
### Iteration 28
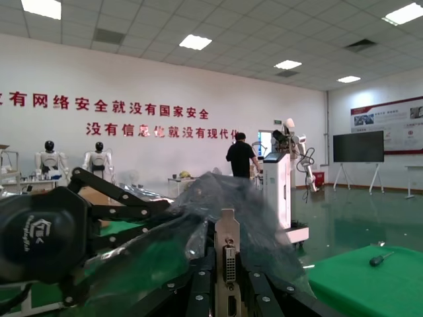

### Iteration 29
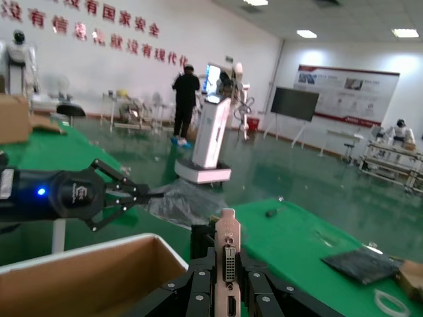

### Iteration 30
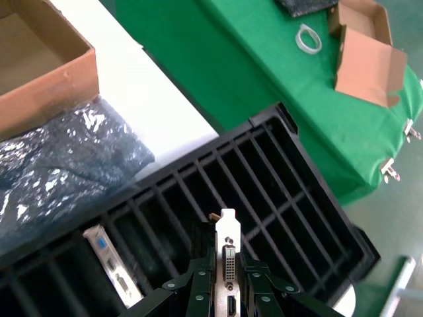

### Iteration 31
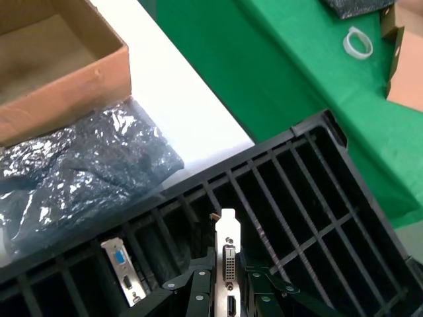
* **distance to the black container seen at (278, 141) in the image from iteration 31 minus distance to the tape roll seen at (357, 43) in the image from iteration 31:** -0.35 metres
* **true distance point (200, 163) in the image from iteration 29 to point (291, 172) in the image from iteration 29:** 2.30 metres
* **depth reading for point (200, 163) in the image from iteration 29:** 3.33 metres
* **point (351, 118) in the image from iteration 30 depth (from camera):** 0.80 metres
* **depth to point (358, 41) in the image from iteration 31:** 0.74 metres
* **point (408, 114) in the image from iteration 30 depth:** 0.91 metres
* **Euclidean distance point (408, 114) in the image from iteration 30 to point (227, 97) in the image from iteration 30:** 0.65 metres
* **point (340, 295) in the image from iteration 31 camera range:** 0.37 metres
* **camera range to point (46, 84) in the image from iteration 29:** 4.88 metres
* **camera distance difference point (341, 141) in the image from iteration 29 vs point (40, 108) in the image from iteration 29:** 3.19 metres
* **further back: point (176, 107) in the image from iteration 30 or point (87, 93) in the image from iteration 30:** point (176, 107) in the image from iteration 30
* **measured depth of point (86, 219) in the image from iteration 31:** 0.37 metres
